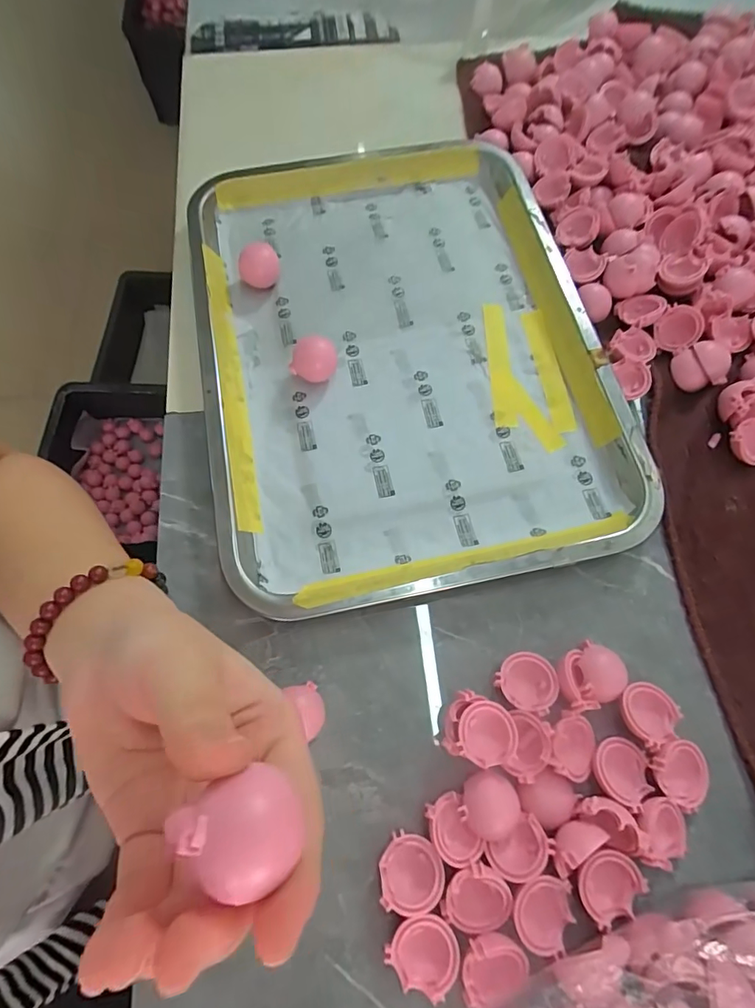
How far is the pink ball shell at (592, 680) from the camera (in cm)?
25.6
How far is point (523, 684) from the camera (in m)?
0.247
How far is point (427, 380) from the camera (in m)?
0.318
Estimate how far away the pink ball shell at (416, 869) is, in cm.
22.7
